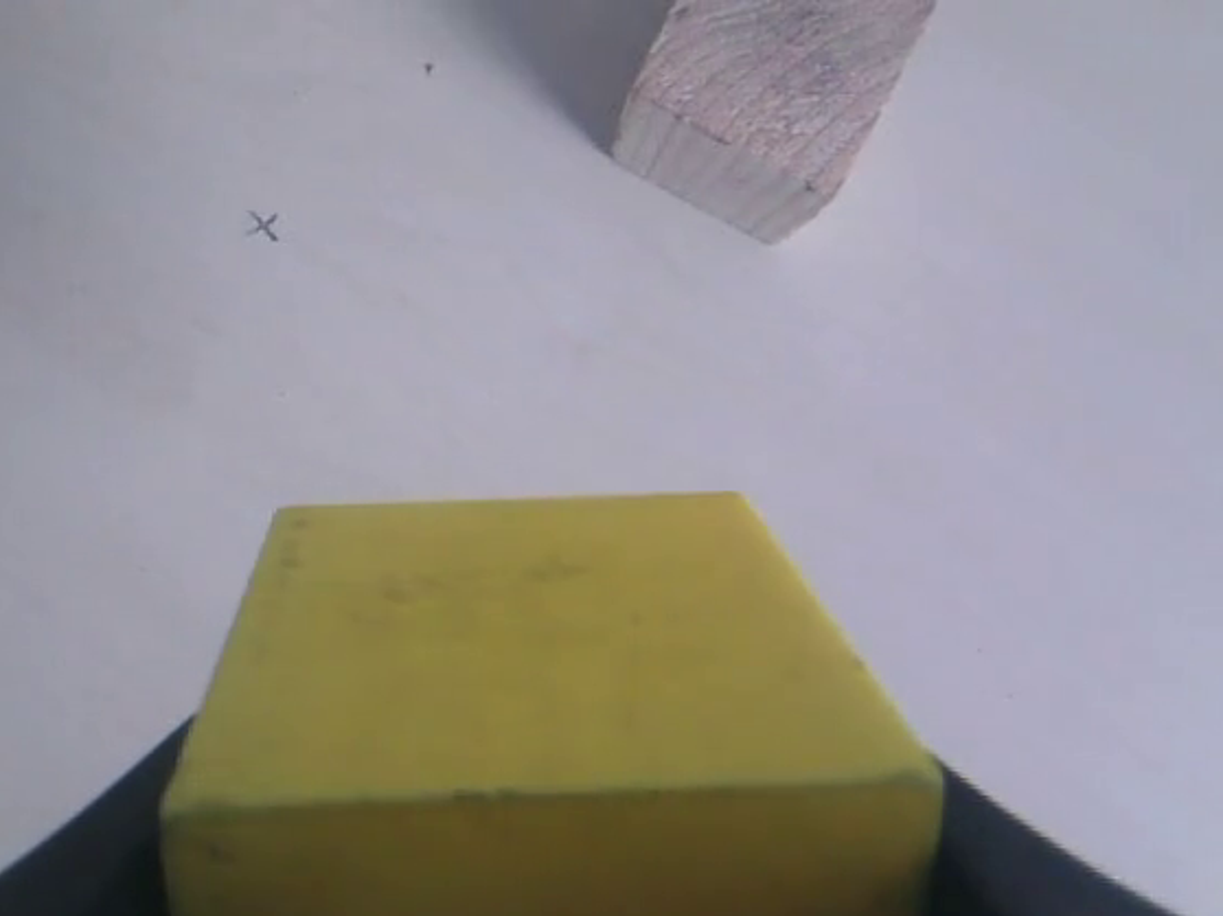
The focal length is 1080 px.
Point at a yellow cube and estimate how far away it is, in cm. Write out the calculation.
Position in the image: (544, 776)
Opposite edges: (178, 773), (936, 773)
Span in pixels = 936 − 178 = 758 px
True span ≈ 5.6 cm
Distance from the camera = focal length × true span ÷ span in pixels = 1080 × 5.6 ÷ 758 = 8.0 cm
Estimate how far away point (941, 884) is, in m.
0.082
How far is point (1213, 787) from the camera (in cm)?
28.3
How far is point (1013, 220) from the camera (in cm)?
28.3
